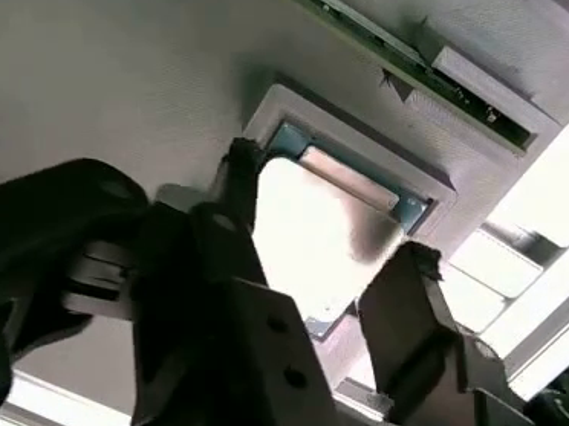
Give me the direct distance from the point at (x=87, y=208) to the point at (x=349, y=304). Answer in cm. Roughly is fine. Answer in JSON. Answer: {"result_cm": 10}
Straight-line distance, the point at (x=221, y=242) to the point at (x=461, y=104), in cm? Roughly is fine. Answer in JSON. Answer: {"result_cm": 7}
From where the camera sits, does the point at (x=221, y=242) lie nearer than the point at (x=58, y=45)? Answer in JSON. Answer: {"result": true}
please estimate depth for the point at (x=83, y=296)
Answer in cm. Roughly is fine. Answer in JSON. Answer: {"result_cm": 10}
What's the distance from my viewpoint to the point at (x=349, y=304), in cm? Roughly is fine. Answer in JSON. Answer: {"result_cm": 18}
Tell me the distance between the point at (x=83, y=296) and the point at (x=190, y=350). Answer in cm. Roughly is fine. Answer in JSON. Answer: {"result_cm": 2}
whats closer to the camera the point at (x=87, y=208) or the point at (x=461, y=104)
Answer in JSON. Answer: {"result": "point at (x=87, y=208)"}
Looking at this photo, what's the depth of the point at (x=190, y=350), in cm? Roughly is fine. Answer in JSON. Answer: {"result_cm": 9}
